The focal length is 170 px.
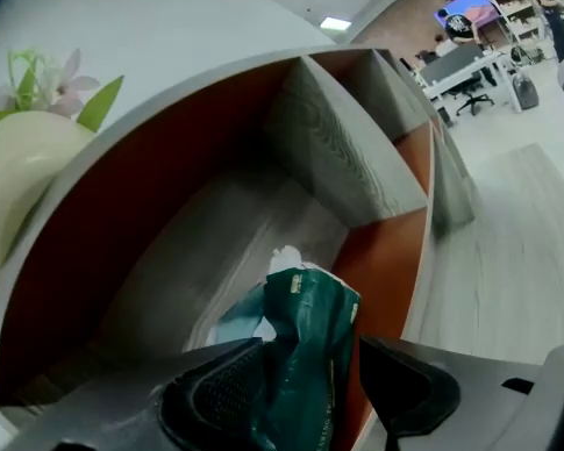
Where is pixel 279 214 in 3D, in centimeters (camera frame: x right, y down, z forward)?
(-0.3, -1.5, 23.0)

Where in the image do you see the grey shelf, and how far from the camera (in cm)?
(338, 152), 18.8 cm

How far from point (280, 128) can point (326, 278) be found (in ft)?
0.592

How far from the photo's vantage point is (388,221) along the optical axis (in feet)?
0.673

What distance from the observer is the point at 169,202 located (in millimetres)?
150

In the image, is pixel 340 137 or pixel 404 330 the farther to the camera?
pixel 340 137

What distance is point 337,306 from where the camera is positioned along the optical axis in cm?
12.2

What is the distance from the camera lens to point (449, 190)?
1.197 ft

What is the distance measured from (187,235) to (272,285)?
108 millimetres

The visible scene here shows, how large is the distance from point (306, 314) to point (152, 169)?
138 mm

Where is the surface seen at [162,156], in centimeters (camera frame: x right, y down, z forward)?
(-7.2, -4.3, 9.6)

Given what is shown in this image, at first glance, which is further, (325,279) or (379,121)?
(379,121)

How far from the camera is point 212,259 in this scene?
182mm

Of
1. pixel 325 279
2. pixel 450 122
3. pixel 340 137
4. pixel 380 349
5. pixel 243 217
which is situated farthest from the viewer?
pixel 450 122

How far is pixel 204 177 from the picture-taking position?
0.608 ft

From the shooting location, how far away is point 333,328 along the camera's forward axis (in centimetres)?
11.1

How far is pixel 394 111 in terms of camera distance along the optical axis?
33.3 cm

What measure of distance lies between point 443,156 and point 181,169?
52.8cm
